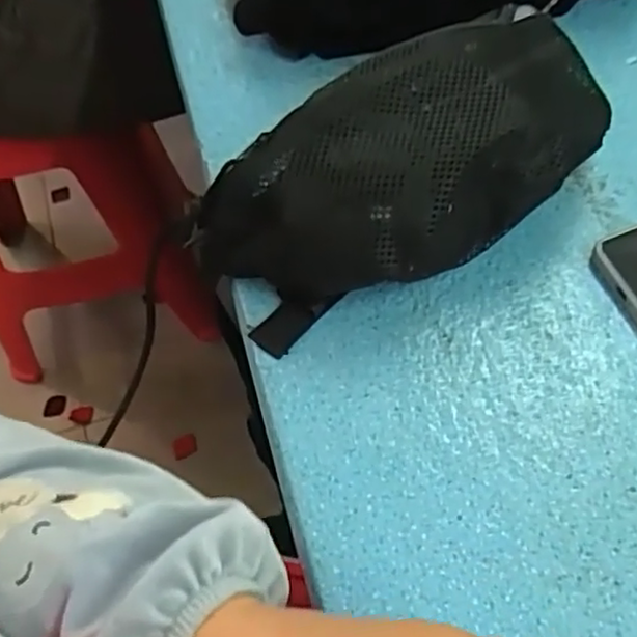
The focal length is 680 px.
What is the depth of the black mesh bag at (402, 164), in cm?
40.3
